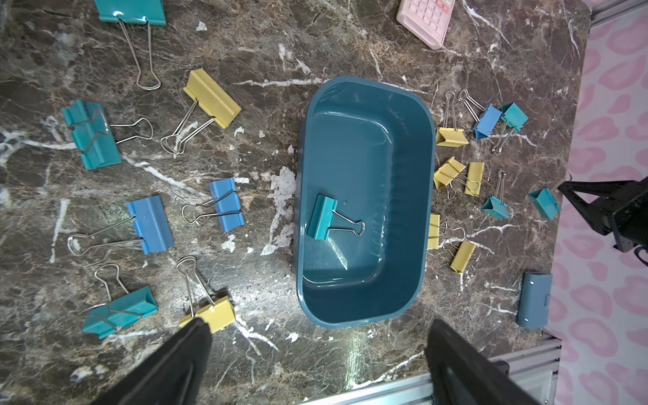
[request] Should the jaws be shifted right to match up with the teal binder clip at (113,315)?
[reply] no
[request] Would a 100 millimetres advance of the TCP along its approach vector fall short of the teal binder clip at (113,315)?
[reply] no
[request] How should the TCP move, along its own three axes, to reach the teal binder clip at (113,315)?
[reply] 186 millimetres left / 93 millimetres down / 79 millimetres forward
